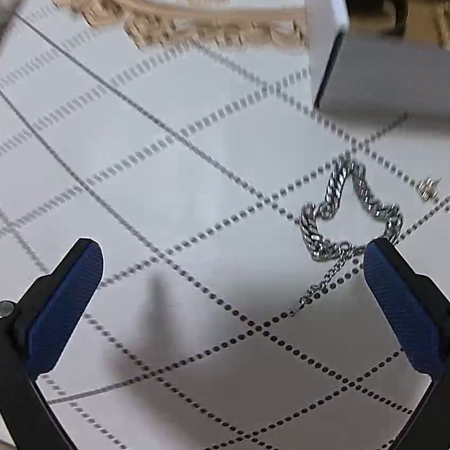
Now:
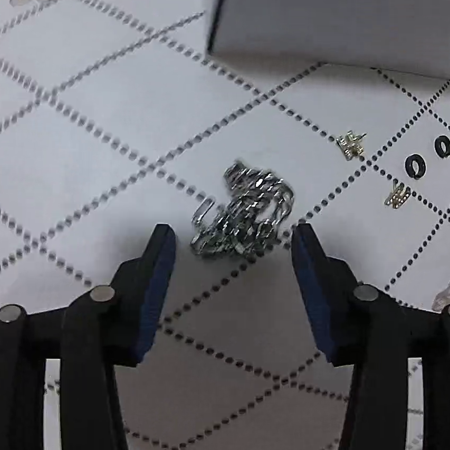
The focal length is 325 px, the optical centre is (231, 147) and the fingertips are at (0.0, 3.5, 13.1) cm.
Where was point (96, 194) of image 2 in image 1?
[218, 220]
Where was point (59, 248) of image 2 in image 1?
[183, 261]
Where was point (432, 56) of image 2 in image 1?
out of view
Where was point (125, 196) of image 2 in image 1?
[245, 223]
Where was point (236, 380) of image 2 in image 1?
[312, 379]
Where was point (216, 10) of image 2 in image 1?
[323, 78]
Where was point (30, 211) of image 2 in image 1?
[158, 229]
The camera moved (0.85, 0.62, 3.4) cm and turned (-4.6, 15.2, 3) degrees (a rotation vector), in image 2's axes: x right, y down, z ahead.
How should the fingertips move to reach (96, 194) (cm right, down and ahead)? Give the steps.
Match in image 1: (218, 220)
Lens distortion: too large to triangulate
Depth ≈ 12.6 cm
Right of the camera ≈ -5.6 cm
Down from the camera ≈ 2.0 cm
Offset = (right, down, depth) − fingertips = (-5.6, 2.0, 12.6) − (0.0, 3.5, 13.1) = (-5.6, -1.5, -0.5) cm
If I closed now, would that point be between the fingertips? no
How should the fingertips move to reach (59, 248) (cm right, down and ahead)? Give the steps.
Match in image 1: (183, 261)
Lens distortion: too large to triangulate
Depth ≈ 11.6 cm
Right of the camera ≈ -7.1 cm
Down from the camera ≈ 4.2 cm
Offset = (right, down, depth) − fingertips = (-7.1, 4.2, 11.6) − (0.0, 3.5, 13.1) = (-7.1, 0.7, -1.5) cm
If I closed now, would that point be between the fingertips? no
